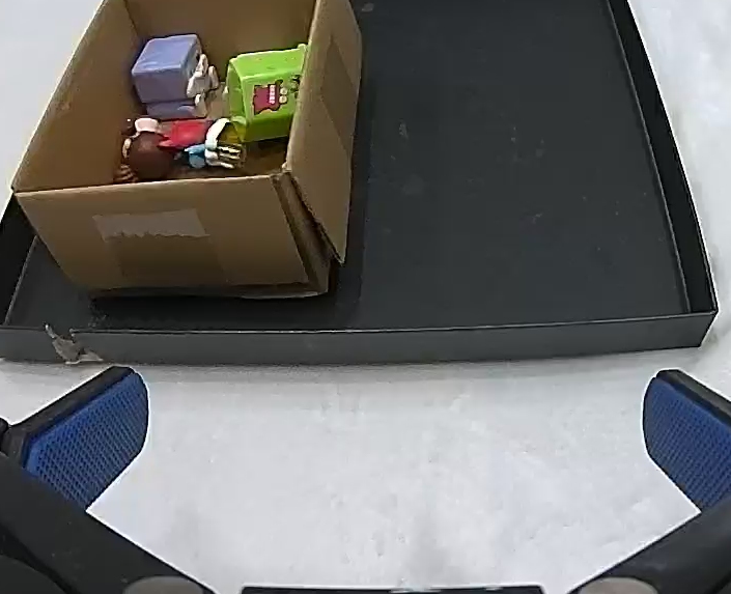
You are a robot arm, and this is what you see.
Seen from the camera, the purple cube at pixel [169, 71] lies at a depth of 47.6 cm.
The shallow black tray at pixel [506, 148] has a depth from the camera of 46.8 cm.
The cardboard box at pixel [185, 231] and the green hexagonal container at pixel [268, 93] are 11.2 cm apart.
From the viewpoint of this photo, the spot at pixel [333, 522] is 36.9 cm away.
